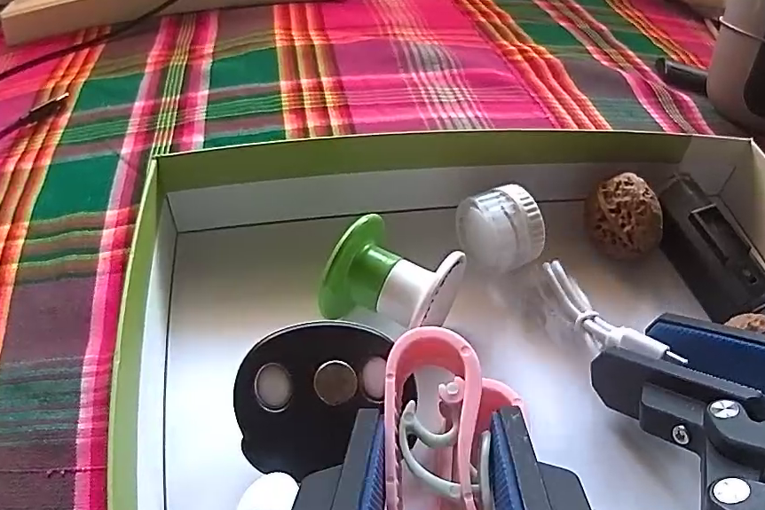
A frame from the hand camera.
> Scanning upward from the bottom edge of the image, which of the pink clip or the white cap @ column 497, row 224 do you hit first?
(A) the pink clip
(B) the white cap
A
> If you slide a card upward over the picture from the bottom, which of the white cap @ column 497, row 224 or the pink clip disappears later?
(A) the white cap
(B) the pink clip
A
